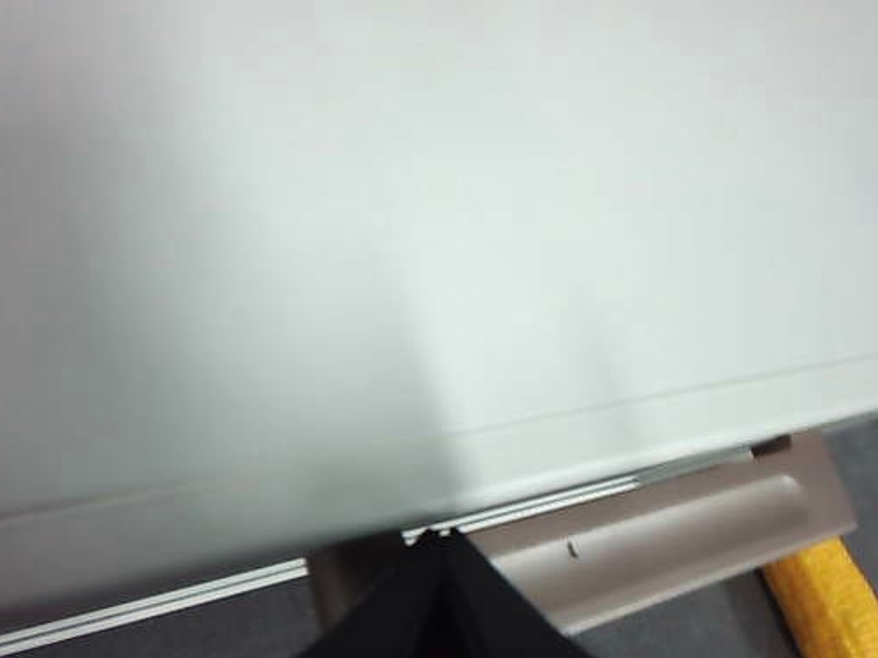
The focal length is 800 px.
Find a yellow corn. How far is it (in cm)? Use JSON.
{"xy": [833, 609], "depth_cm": 40.6}
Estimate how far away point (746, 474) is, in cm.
18.3
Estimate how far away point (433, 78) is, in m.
0.155
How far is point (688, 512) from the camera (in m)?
0.171
